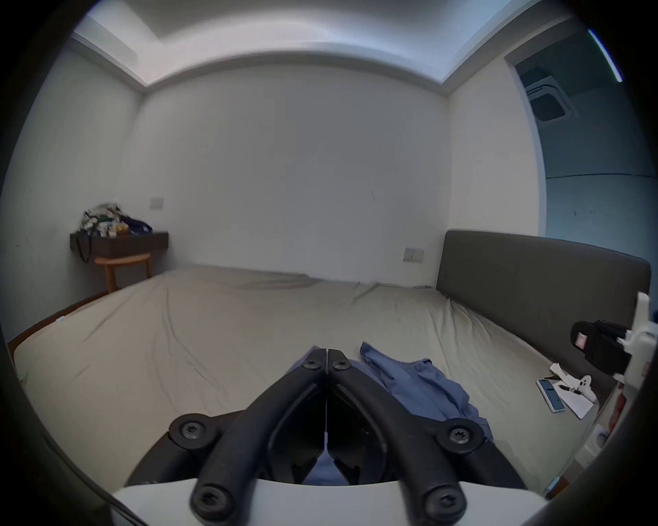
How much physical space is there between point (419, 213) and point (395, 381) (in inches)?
50.91

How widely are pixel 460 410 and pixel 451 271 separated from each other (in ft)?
3.838

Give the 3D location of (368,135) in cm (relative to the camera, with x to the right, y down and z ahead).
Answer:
(29.6, -97.6, 125.3)

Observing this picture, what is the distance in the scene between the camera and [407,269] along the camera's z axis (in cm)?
144.4

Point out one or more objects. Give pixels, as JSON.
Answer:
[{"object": "cluttered shelf", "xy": [118, 241]}, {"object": "wooden stool", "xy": [125, 260]}]

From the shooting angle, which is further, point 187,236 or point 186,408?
point 187,236

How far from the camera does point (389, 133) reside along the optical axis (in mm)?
1255

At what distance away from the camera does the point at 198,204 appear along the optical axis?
1254 millimetres

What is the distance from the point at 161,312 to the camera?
0.559m

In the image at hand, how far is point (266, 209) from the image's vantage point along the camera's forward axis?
1304mm

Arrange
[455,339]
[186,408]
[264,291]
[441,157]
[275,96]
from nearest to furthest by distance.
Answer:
[186,408] → [455,339] → [264,291] → [275,96] → [441,157]

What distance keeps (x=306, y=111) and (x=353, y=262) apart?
1.233 meters

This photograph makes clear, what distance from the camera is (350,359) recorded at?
531 millimetres

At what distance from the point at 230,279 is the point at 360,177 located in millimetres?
1111

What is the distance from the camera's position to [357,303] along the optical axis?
1005 millimetres

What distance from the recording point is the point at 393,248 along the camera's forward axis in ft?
4.620

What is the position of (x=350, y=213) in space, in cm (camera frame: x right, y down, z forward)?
(14.8, -35.7, 134.7)

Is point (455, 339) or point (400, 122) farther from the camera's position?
point (400, 122)
